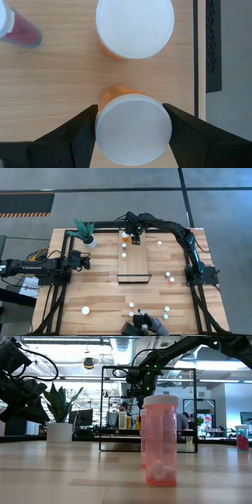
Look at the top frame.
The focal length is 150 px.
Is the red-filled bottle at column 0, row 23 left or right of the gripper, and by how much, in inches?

Around 2.8 inches to the left.

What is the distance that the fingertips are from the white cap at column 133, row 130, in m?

0.030 meters, roughly.

